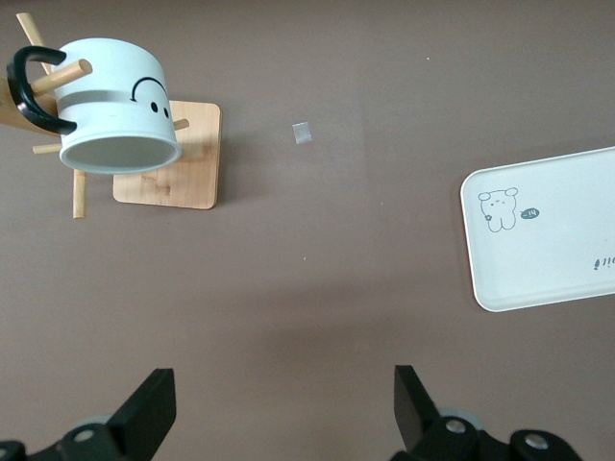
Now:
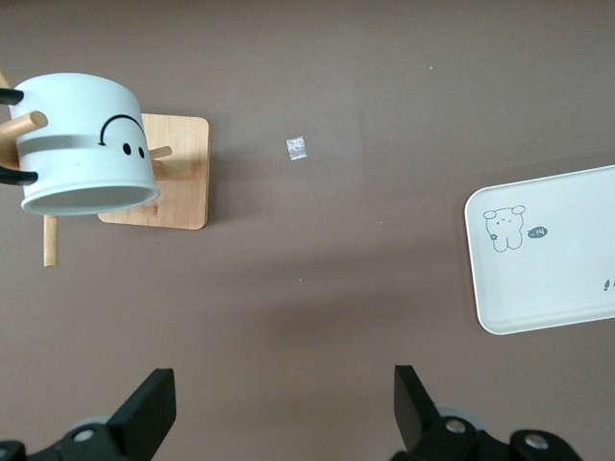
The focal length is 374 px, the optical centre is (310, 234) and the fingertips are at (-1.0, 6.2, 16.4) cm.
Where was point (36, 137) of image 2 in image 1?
[75, 92]
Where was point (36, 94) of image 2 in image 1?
[78, 55]
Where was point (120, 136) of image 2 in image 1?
[149, 96]
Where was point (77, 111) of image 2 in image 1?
[113, 71]
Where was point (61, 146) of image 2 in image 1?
[97, 99]
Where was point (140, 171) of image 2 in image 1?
[165, 127]
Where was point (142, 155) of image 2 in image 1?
[166, 115]
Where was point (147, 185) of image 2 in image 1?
[171, 141]
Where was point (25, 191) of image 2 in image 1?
[63, 141]
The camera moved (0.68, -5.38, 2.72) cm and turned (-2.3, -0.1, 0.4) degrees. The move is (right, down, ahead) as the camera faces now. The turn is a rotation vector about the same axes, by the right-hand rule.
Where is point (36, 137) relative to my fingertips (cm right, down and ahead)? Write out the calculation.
Match in image 1: (75, 92)
Lens distortion: small
Corrected for the turn = (75, 92) rotated by (2.3, 0.1, -0.4) degrees = (71, 76)
Shift in y = 76 - 137 = -61 px
Pixels from centre = 76 - 234 = -158 px
Depth = (focal length * move down - pixels from centre * move ahead) / shift = (374 * (-5.38) - (-158) * 2.72) / (-61) = (-2012.12 - (-429.76)) / (-61) = -1582.36 / (-61) = 25.9 cm
Right of the camera ≈ -19.3 cm
Down from the camera ≈ -6.8 cm
Offset = (right, down, depth) - fingertips = (-19.3, -6.8, 25.9) - (-1.0, 6.2, 16.4) = (-18.3, -13.0, 9.5) cm
Between the fingers? no
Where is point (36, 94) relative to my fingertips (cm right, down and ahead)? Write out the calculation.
Match in image 1: (78, 55)
Lens distortion: small
Corrected for the turn = (78, 55) rotated by (2.3, 0.1, -0.4) degrees = (73, 38)
Shift in y = 38 - 94 = -56 px
Pixels from centre = 38 - 234 = -196 px
Depth = (focal length * move down - pixels from centre * move ahead) / shift = (374 * (-5.38) - (-196) * 2.72) / (-56) = (-2012.12 - (-533.12)) / (-56) = -1479 / (-56) = 26.4 cm
Right of the camera ≈ -19.6 cm
Down from the camera ≈ -10.0 cm
Offset = (right, down, depth) - fingertips = (-19.6, -10.0, 26.4) - (-1.0, 6.2, 16.4) = (-18.6, -16.2, 10.0) cm
Between the fingers? no
